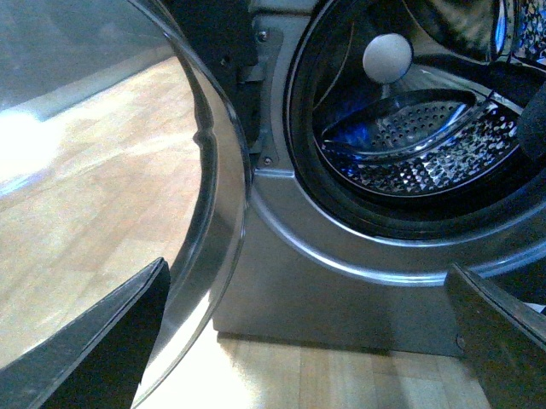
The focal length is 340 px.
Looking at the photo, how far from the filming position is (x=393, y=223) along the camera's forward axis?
50.5cm

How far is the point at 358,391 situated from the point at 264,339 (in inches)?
7.91

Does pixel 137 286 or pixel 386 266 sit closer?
pixel 137 286

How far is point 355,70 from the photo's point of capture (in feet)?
2.600

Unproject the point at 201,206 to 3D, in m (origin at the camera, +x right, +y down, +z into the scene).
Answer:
(-0.070, -0.003, 0.334)

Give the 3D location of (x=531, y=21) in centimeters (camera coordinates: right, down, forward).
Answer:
(50.2, -36.4, 65.5)

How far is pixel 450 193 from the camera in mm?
530

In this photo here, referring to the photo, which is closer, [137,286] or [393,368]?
[137,286]

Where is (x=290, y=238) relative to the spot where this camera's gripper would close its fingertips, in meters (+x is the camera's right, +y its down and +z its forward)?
(0.016, 0.025, 0.414)

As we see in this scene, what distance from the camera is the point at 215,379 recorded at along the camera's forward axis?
62.5 centimetres

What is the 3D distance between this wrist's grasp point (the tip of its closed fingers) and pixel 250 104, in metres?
0.297

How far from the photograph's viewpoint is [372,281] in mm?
539

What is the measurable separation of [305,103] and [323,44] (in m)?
0.067

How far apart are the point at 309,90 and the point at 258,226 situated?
0.211 meters

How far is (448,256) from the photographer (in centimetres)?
50.8

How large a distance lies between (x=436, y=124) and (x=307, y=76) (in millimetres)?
591

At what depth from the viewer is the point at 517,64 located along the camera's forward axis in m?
0.701

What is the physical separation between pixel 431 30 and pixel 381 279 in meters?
0.572

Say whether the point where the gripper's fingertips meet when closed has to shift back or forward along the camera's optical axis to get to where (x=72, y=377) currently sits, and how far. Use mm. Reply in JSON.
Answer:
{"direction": "back", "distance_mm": 42}

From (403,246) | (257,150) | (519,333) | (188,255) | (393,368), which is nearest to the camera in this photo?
(519,333)

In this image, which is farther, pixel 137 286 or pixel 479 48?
pixel 479 48

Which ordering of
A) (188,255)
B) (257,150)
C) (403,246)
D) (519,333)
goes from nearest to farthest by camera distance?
(519,333)
(188,255)
(257,150)
(403,246)

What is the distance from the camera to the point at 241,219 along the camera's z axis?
278 millimetres

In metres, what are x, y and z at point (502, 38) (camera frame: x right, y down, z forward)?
(0.493, -0.366, 0.722)

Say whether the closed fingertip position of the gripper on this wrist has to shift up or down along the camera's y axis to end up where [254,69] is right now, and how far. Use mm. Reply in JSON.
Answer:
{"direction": "up", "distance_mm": 167}

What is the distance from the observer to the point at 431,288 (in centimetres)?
54.2

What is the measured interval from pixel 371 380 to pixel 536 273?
13.04 inches
